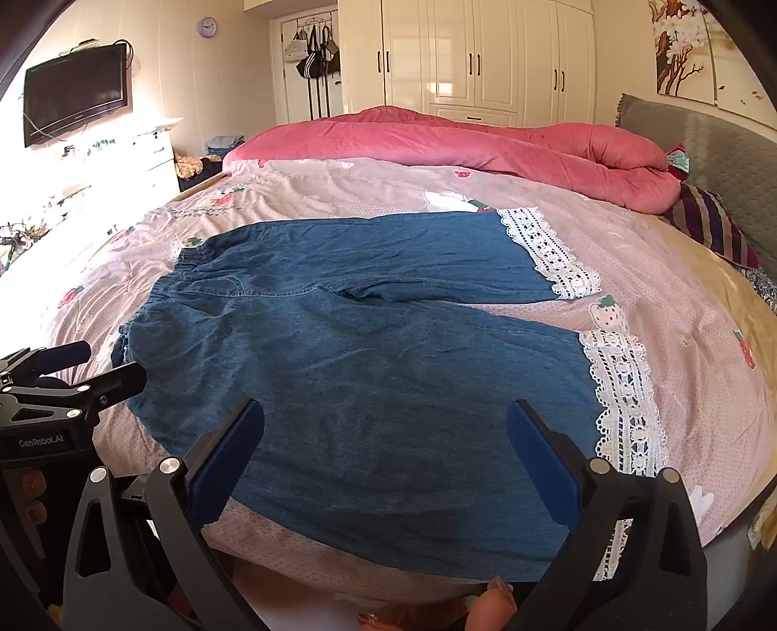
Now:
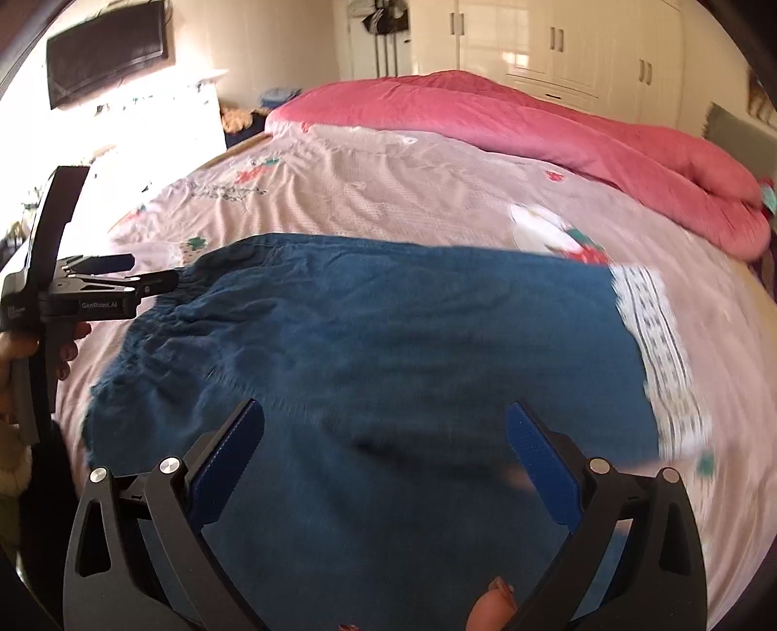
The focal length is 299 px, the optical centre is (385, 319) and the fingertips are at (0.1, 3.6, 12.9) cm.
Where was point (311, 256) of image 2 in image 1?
[291, 231]
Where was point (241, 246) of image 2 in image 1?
[237, 232]
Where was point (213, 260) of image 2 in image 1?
[217, 241]
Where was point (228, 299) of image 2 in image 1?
[237, 256]
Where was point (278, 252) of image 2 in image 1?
[266, 233]
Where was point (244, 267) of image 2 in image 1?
[243, 243]
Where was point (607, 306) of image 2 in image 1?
[498, 232]
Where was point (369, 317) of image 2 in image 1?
[337, 252]
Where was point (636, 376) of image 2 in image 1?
[527, 264]
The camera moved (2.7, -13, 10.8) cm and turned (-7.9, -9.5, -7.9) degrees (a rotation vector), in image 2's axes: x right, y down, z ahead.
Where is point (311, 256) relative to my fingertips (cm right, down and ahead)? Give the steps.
In image 1: (291, 231)
Lens distortion: too large to triangulate
Depth ≈ 28.1 cm
Right of the camera ≈ -7.2 cm
Down from the camera ≈ -6.2 cm
From the fingertips = (right, down, depth) − fingertips = (-7.2, -6.2, 28.1) − (0.1, 3.6, 12.9) = (-7.3, -9.8, 15.2) cm
Between the fingers? no
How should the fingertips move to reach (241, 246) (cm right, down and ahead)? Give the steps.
In image 1: (237, 232)
Lens distortion: too large to triangulate
Depth ≈ 29.1 cm
Right of the camera ≈ -15.6 cm
Down from the camera ≈ -7.9 cm
From the fingertips = (right, down, depth) − fingertips = (-15.6, -7.9, 29.1) − (0.1, 3.6, 12.9) = (-15.7, -11.5, 16.2) cm
Between the fingers? no
